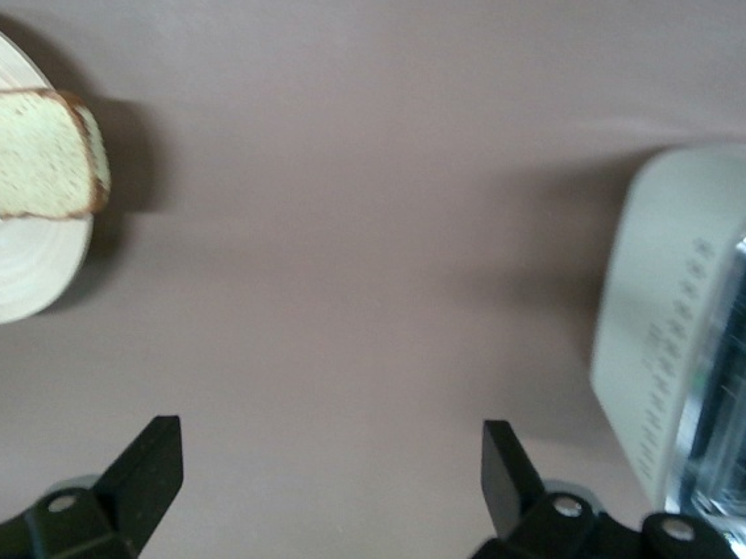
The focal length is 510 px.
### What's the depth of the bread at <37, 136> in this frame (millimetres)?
416 millimetres or so.

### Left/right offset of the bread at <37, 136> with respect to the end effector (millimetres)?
Maybe 260 millimetres left.

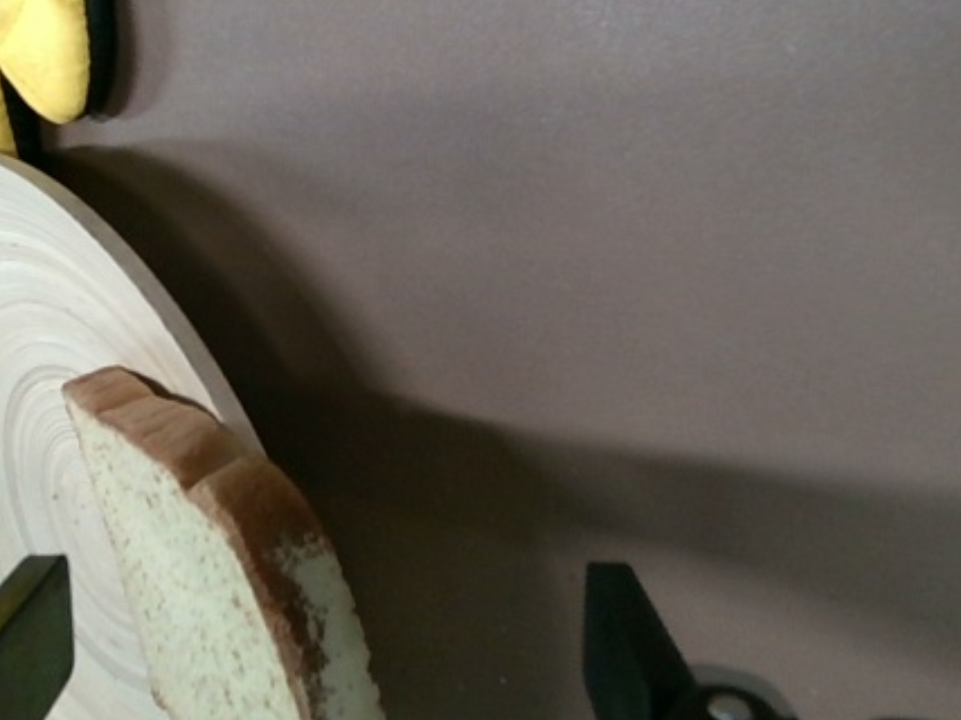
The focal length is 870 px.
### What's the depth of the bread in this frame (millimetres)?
183 millimetres or so.

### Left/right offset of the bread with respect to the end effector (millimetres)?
Maybe 19 millimetres left.

